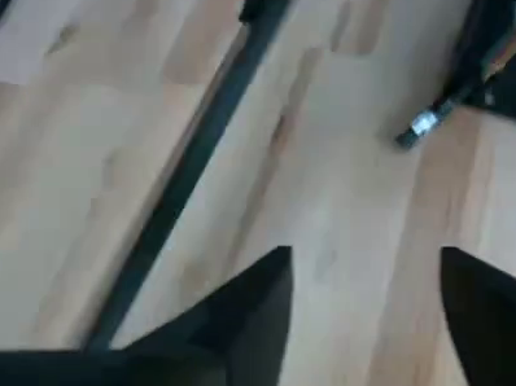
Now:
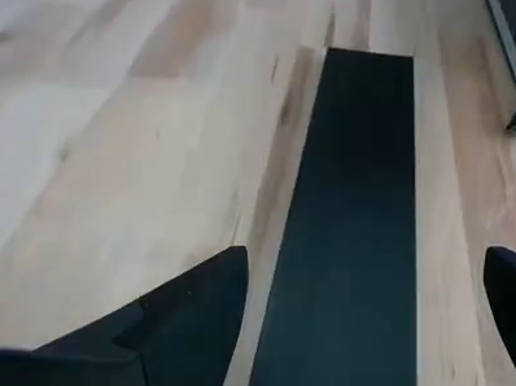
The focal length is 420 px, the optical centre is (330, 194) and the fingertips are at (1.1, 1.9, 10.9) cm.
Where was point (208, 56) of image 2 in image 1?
[226, 56]
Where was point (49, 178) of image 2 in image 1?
[96, 196]
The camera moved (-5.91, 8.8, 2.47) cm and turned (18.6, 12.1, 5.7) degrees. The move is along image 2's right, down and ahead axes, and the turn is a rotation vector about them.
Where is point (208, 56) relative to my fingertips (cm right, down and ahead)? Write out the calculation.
Match in image 1: (226, 56)
Lens distortion: small
Corrected for the turn = (226, 56) rotated by (-18.6, -12.1, -5.7) degrees = (125, 208)
Disparity in y = 208 - 56 = 152 px
Pixels from centre = 208 - 194 = 14 px
Depth = (focal length · move down - pixels from centre · move ahead) / disparity = (420 · 8.8 - 14 · 2.47) / 152 = (3696 - 34.58) / 152 = 3661.42 / 152 = 24.1 cm
Right of the camera = (x - centre x) · depth / focal length = (208 - 330) · 24.1 / 420 = -7.0 cm
Down from the camera = (y - centre y) · depth / focal length = (56 - 194) · 24.1 / 420 = -7.9 cm
Offset = (right, down, depth) - fingertips = (-7.0, -7.9, 24.1) - (1.1, 1.9, 10.9) = (-8.1, -9.8, 13.2) cm
Would closing now pinch that exact spot? no
